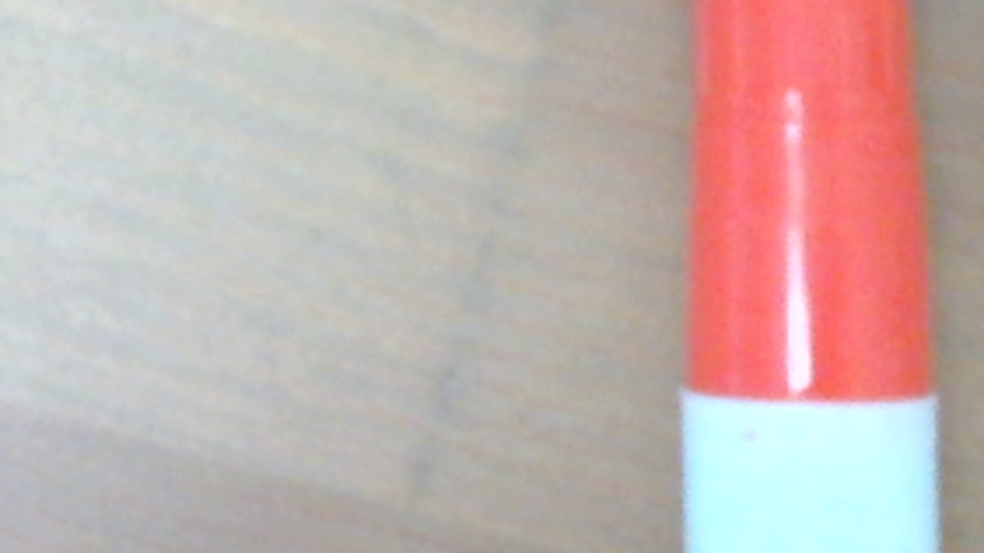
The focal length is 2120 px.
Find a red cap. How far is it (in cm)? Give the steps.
Pixel: (807, 257)
Opposite edges: (698, 84), (908, 84)
Apparent size = 908 − 698 = 210 px
Physical size ≈ 1.3 cm
Distance from the camera = focal length × physical size ÷ apparent size = 2120 × 1.3 ÷ 210 = 13.1 cm
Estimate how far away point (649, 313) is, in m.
0.148
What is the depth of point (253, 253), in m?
0.148
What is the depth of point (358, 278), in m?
0.148
